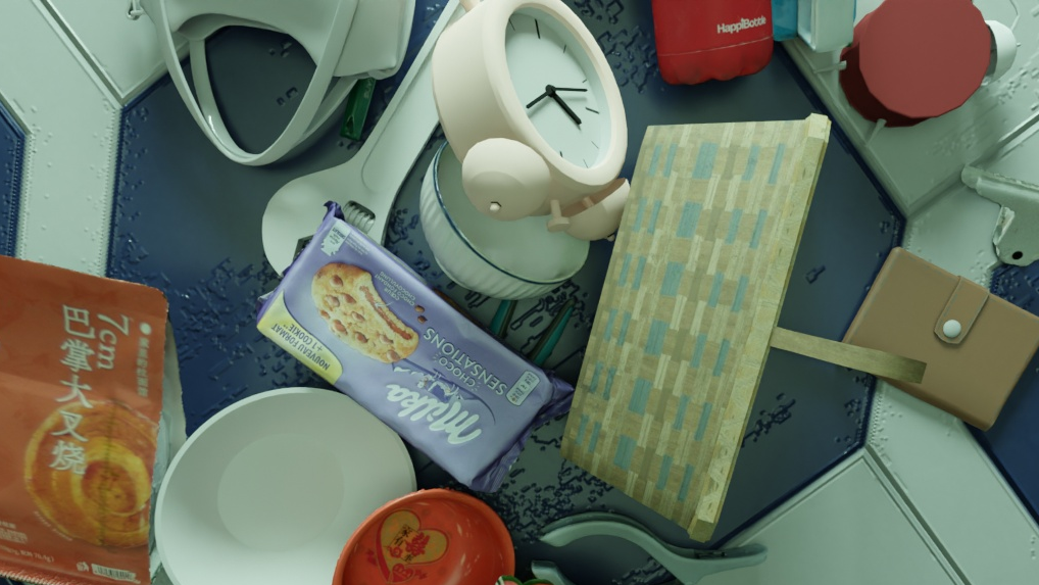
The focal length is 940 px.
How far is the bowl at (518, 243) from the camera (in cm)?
61.5
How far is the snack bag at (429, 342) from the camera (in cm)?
62.1
